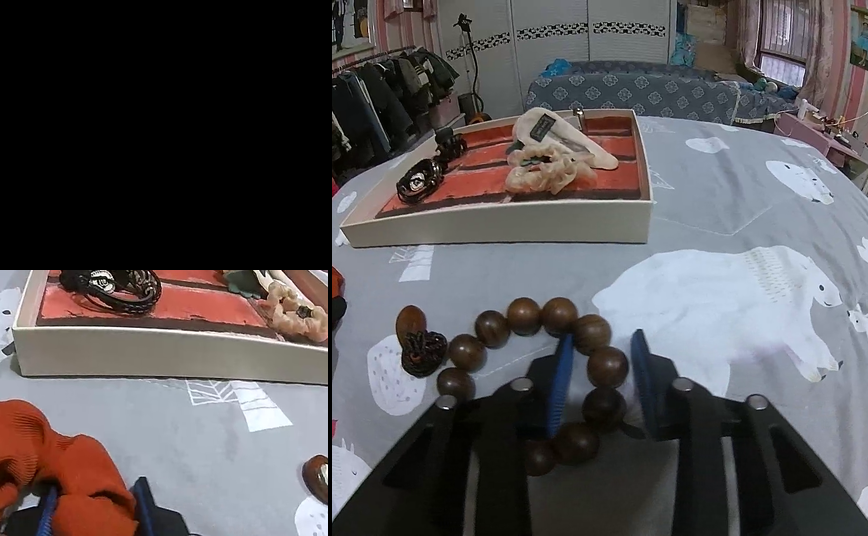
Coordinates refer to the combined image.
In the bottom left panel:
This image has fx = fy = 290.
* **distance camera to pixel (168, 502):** 0.13 meters
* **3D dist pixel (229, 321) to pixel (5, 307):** 0.18 meters
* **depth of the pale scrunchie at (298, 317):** 0.24 meters
